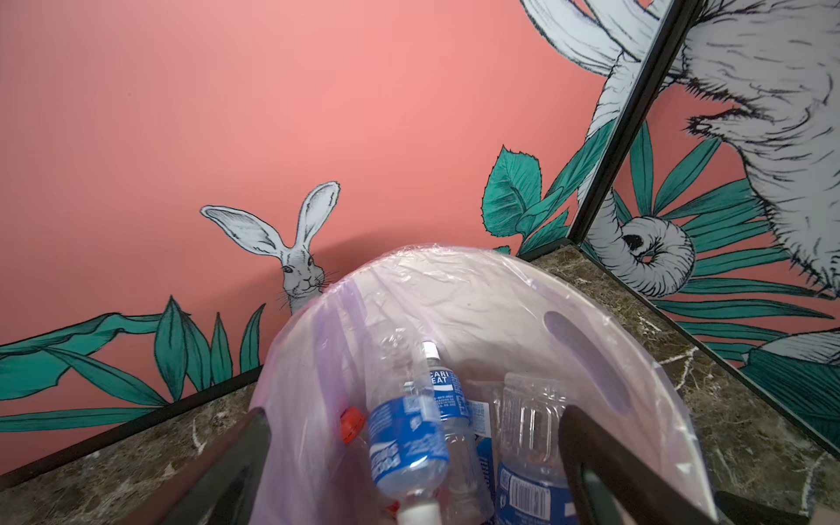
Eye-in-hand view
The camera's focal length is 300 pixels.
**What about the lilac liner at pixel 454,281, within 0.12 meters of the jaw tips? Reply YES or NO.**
NO

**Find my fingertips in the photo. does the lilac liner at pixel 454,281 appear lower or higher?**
higher

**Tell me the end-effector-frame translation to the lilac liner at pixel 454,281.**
right: 0.046 meters / down: 0.070 meters / forward: 0.193 meters

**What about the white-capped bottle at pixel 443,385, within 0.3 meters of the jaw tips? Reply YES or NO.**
YES

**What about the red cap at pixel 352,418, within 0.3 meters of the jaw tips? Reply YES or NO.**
YES

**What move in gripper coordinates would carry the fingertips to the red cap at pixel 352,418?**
left: 0.058 meters / down: 0.193 meters / forward: 0.142 meters

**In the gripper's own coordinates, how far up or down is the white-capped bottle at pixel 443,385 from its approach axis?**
down: 0.162 meters

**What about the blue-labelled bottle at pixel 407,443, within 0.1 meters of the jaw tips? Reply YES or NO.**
NO

